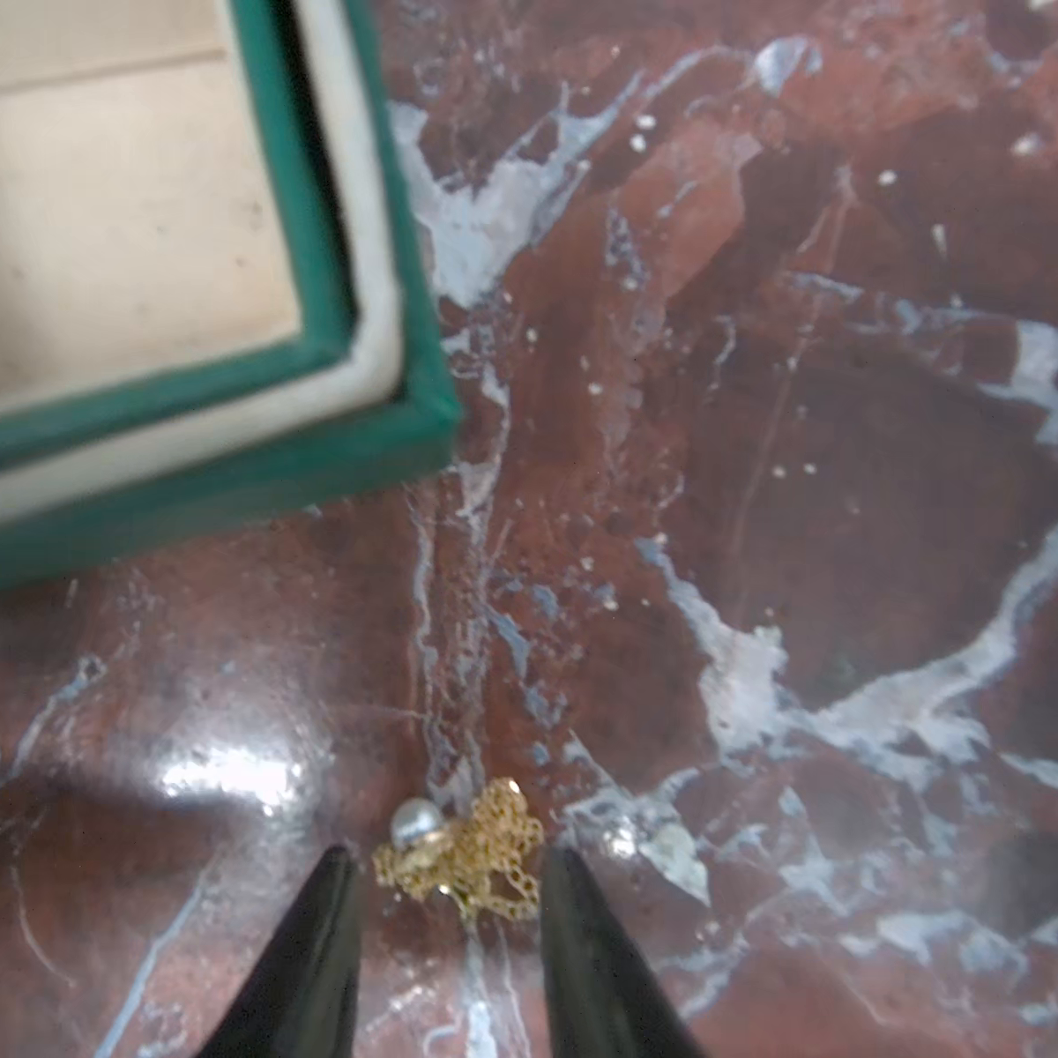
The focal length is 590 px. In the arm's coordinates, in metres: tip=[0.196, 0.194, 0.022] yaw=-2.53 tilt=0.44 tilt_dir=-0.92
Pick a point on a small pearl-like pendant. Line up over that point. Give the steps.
Small pearl-like pendant: at (414, 822)
Spot straight below the gripper: (453, 816)
Error right in the image ≈ -0.008 m
Error up in the image ≈ -0.001 m
Image right, in the arm's axes = (cos(yaw), sin(yaw)) = (cos(-2.53), sin(-2.53)) = (-0.819, -0.574)
Image up, in the arm's axes = (-sin(yaw), cos(yaw)) = (0.574, -0.819)
Move = error right * image right + error up * image up = -0.008 * (-0.819, -0.574) + (-0.001) * (0.574, -0.819) = (0.006, 0.005) m
Target = tip + move = (0.196, 0.194) + (0.006, 0.005) = (0.202, 0.199) m
Distance to move = sqrt(0.006^2 + 0.005^2) = 0.008 m
Lined up already (within 0.02 m)? 0.008 < 0.02, so yes
